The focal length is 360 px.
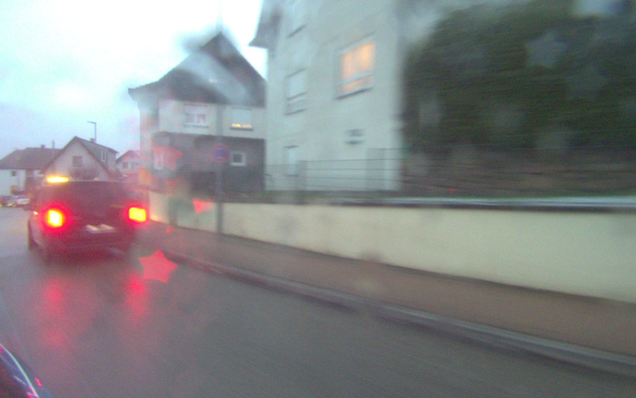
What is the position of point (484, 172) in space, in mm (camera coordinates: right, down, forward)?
(3489, -552, 7705)

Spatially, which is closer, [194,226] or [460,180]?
[460,180]

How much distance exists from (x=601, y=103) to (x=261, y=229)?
25.8 ft

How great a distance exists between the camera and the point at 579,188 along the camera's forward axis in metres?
6.49

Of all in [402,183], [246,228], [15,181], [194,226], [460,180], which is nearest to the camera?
[460,180]

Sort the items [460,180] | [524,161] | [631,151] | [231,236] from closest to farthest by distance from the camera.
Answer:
[631,151]
[524,161]
[460,180]
[231,236]

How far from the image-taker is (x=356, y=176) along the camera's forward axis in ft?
34.7

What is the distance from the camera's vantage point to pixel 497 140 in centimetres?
730

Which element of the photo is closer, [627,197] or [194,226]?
[627,197]

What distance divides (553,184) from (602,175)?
729 mm

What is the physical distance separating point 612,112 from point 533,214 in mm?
2414

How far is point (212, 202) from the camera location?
44.1ft

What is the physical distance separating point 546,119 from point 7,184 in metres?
75.7

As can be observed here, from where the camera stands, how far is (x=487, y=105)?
727cm

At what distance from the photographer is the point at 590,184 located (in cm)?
636

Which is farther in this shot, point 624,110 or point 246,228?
point 246,228

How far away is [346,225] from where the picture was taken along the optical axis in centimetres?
769

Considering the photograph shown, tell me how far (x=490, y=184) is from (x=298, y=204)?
14.6 ft

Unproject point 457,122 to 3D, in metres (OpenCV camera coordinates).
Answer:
(2.99, -1.60, 7.79)

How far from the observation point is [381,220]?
22.9ft

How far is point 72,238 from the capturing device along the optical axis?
275 inches

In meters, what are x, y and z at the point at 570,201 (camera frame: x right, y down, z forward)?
(3.65, 0.03, 5.34)

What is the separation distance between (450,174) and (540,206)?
295 cm
